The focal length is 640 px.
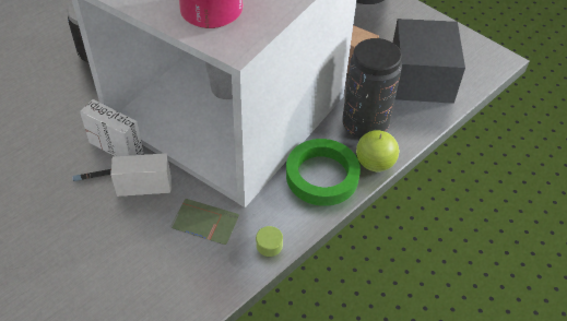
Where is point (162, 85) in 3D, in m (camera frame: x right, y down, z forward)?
(-0.206, -0.127, 1.078)

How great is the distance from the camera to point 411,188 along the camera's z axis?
1980 millimetres

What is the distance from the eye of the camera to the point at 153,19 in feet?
2.58

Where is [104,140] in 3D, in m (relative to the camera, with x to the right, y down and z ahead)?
(-0.276, -0.031, 0.977)

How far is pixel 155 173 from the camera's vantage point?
0.92m

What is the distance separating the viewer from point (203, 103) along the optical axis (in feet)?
3.46

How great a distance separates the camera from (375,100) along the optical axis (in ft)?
3.14

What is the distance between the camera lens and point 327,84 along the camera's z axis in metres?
0.99

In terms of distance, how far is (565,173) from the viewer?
2.03 meters

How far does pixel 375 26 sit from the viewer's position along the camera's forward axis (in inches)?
47.44

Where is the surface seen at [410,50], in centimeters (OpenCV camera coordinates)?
(20.3, -17.7, 104.3)

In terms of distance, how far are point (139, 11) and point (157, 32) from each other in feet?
0.15

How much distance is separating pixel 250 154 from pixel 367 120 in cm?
21.8

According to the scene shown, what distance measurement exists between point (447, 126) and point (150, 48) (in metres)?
0.49

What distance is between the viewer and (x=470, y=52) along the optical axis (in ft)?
3.82
